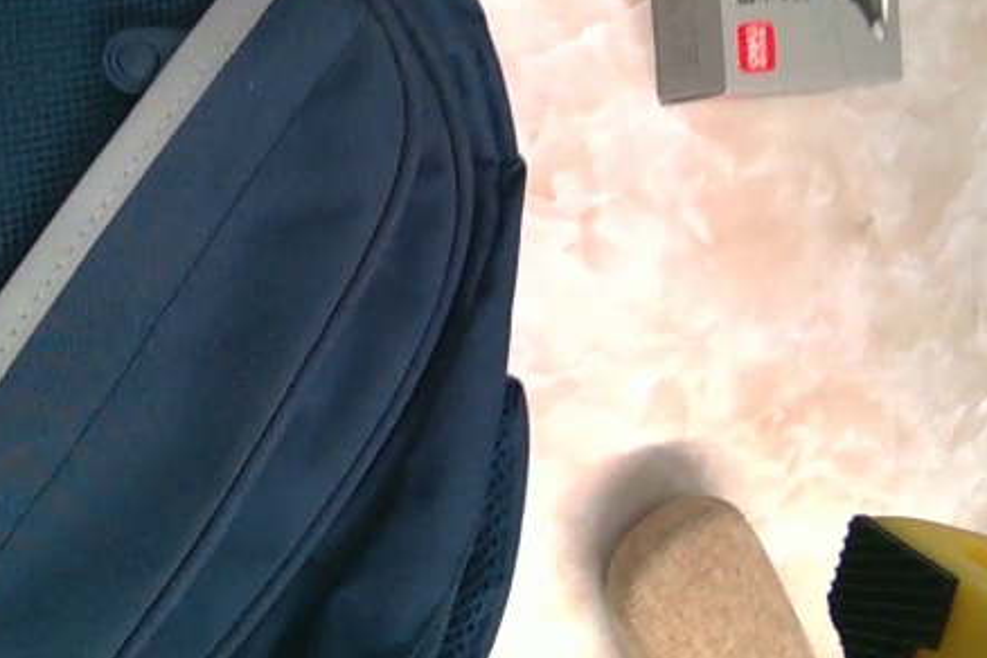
1. If the robot was trying to centre the backpack seen at (109, 170), did its aim overshoot to the left?
no
2. If you push the grey box seen at (756, 16) toward the centre of the photo, on which side of it are you, right or left?
right
